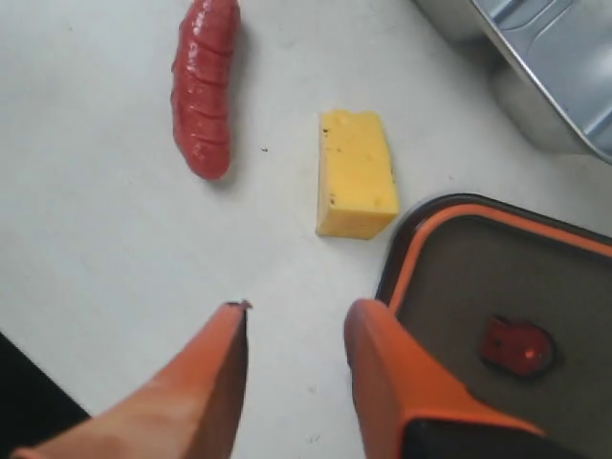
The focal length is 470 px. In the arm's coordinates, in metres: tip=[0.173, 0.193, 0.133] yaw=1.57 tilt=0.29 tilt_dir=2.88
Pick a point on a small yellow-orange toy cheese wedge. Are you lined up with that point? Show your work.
Small yellow-orange toy cheese wedge: pixel (357, 172)
Where the gripper would land: (279, 246)
Error right in the picture: about 0.037 m
Error up in the picture: about 0.042 m
Picture right, in the arm's axes = (cos(yaw), sin(yaw)) = (cos(1.57), sin(1.57)) = (0.001, 1.000)
Picture up, in the arm's axes = (-sin(yaw), cos(yaw)) = (-1.000, 0.001)
Move = error right * picture right + error up * picture up = 0.037 * (0.001, 1.000) + 0.042 * (-1.000, 0.001) = (-0.042, 0.037) m
Target = tip + move = (0.173, 0.193) + (-0.042, 0.037) = (0.131, 0.230) m
Distance to move = sqrt((-0.042)^2 + 0.037^2) = 0.056 m
Lined up (within 0.02 m)? 0.056 >= 0.02, so no
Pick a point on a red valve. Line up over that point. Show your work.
Red valve: pixel (514, 347)
Where the gripper would land: (279, 246)
Error right in the picture: about 0.137 m
Error up in the picture: about -0.056 m
Picture right, in the arm's axes = (cos(yaw), sin(yaw)) = (cos(1.57), sin(1.57)) = (0.001, 1.000)
Picture up, in the arm's axes = (-sin(yaw), cos(yaw)) = (-1.000, 0.001)
Move = error right * picture right + error up * picture up = 0.137 * (0.001, 1.000) + (-0.056) * (-1.000, 0.001) = (0.056, 0.137) m
Target = tip + move = (0.173, 0.193) + (0.056, 0.137) = (0.229, 0.330) m
Distance to move = sqrt(0.056^2 + 0.137^2) = 0.148 m
Lined up already (within 0.02 m)? 0.148 >= 0.02, so no
